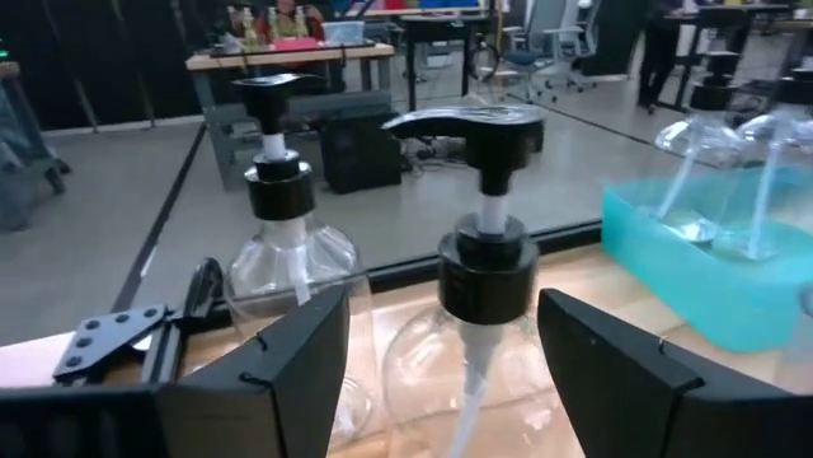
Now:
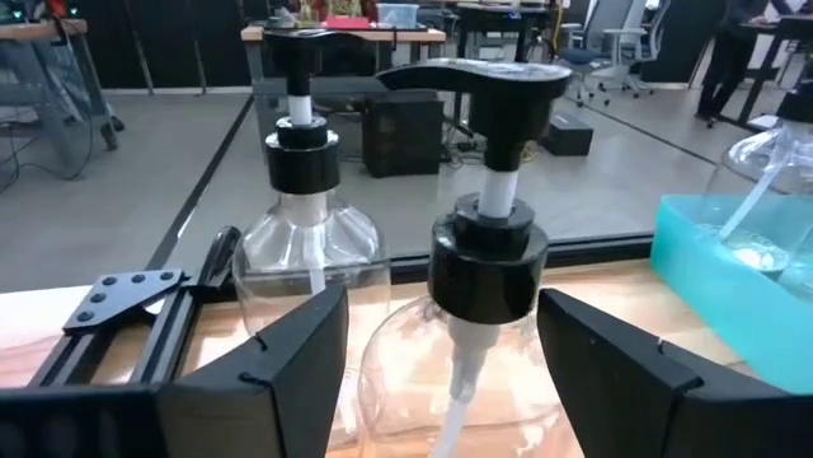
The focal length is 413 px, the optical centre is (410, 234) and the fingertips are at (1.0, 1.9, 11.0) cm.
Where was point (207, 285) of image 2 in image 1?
[193, 316]
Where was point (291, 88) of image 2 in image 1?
[263, 128]
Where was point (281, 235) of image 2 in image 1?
[267, 259]
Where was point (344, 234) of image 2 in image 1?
[324, 252]
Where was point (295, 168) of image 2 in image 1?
[276, 198]
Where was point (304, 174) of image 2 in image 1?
[283, 202]
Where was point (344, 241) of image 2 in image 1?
[325, 257]
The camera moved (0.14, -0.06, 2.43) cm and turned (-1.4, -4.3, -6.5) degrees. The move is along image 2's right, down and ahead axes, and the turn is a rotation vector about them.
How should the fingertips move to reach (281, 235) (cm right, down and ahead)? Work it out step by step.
Match in image 1: (267, 259)
Lens distortion: small
Without the rotation = (267, 259) rotated by (1.4, 4.3, 6.5) degrees = (300, 234)
Disparity in x = 300 - 281 = 19 px
Pixels from centre = 300 - 410 = -110 px
Depth = (focal length × move right - pixels from centre × move ahead) / disparity = (413 × 0.14 - (-110) × 2.43) / 19 = (57.82 - (-267.3)) / 19 = 325.12 / 19 = 17.1 cm
Right of the camera = (x - centre x) × depth / focal length = (281 - 410) × 17.1 / 413 = -5.3 cm
Down from the camera = (y - centre y) × depth / focal length = (235 - 234) × 17.1 / 413 = 0.0 cm
From the fingertips = (right, down, depth) - fingertips = (-5.3, 0.0, 17.1) - (1.0, 1.9, 11.0) = (-6.3, -1.9, 6.1) cm
Between the fingers? no
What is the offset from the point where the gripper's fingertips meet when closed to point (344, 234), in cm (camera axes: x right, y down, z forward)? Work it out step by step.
Match in image 1: (324, 252)
Lens distortion: small, but the parallax is too slight for a reliable depth
Estimated depth ≈ 19.1 cm
Right of the camera = (x - centre x) × depth / focal length = (344 - 410) × 19.1 / 413 = -3.1 cm
Down from the camera = (y - centre y) × depth / focal length = (234 - 234) × 19.1 / 413 = 0.0 cm
From the fingertips = (right, down, depth) - fingertips = (-3.1, 0.0, 19.1) - (1.0, 1.9, 11.0) = (-4.1, -1.9, 8.1) cm
Between the fingers? no
